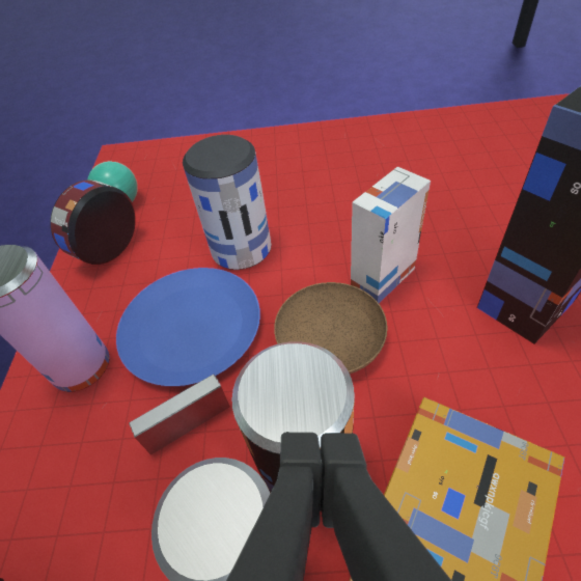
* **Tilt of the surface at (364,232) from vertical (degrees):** 0°
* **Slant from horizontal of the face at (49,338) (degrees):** 90°
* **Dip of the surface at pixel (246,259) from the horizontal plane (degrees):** 90°
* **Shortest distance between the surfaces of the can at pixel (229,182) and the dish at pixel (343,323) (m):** 0.07 meters
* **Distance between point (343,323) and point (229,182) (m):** 0.16 meters
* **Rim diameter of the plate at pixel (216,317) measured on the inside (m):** 0.13 meters
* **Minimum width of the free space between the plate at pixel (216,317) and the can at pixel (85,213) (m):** 0.07 meters
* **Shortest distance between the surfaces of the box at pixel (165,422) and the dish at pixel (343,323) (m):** 0.06 meters
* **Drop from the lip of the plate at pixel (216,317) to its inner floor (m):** 0.01 meters
